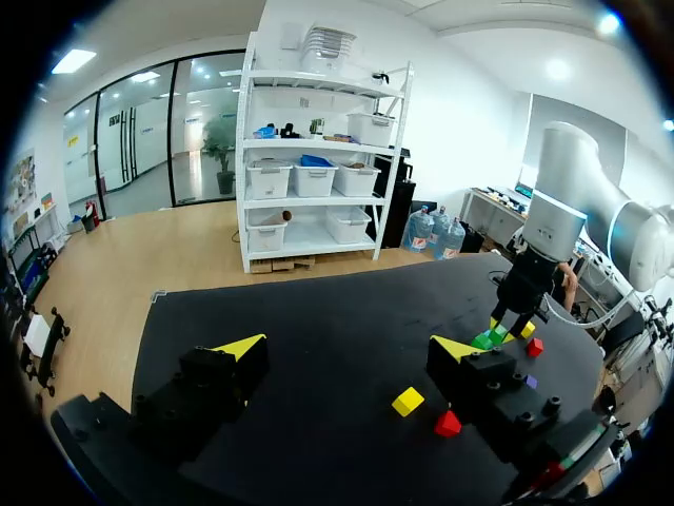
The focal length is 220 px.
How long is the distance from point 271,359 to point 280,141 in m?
1.294

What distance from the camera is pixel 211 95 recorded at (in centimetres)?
179.8

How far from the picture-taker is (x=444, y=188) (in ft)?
7.970

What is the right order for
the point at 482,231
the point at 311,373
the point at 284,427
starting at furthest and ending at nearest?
the point at 482,231, the point at 311,373, the point at 284,427

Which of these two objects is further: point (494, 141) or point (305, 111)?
point (494, 141)

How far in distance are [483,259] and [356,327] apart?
612mm

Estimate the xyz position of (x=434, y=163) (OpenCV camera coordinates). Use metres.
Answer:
(0.988, -1.061, 2.217)

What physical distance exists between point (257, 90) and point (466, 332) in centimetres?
191.6

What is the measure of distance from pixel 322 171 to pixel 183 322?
4.221 ft

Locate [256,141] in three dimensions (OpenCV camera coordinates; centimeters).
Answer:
(-55.4, -70.8, 114.3)

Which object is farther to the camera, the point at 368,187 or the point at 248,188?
the point at 368,187

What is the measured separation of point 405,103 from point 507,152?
7.750ft

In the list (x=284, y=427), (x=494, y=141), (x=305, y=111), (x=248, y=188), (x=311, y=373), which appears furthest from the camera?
(x=494, y=141)

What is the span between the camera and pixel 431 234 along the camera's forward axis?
2.131 meters

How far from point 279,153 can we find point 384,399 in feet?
5.833

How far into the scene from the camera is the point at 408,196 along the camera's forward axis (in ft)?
6.244

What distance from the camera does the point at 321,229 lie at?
1961mm

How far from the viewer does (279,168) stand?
1280mm

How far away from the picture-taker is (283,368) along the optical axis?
0.305 meters

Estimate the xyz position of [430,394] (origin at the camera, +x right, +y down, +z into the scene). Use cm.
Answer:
(13.4, 22.0, 29.0)

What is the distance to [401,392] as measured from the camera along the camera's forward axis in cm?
29.3

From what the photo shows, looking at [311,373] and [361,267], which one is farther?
[361,267]

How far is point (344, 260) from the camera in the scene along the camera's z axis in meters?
1.897
